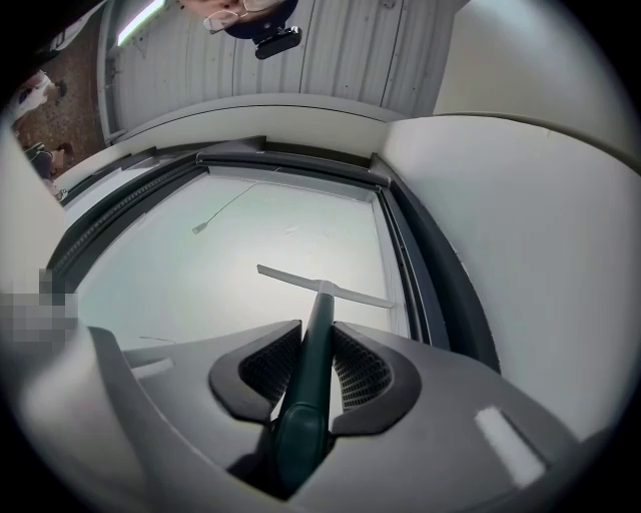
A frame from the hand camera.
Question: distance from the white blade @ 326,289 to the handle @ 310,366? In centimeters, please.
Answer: 8.7

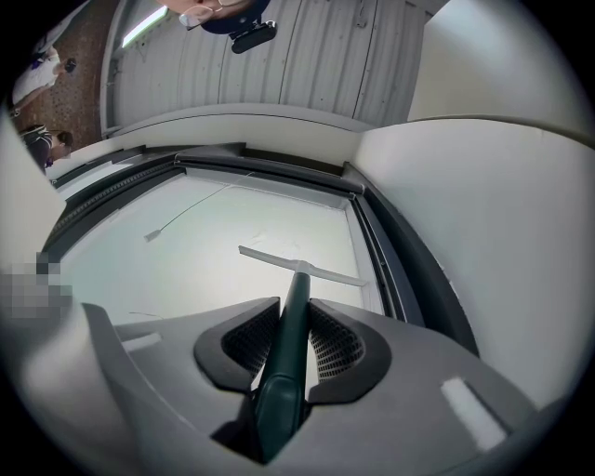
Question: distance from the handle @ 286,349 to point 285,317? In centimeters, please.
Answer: 2.8

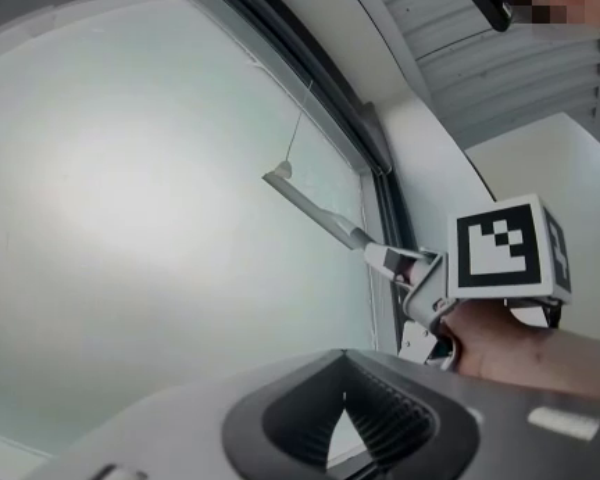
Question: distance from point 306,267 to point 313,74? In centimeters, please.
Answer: 44.1

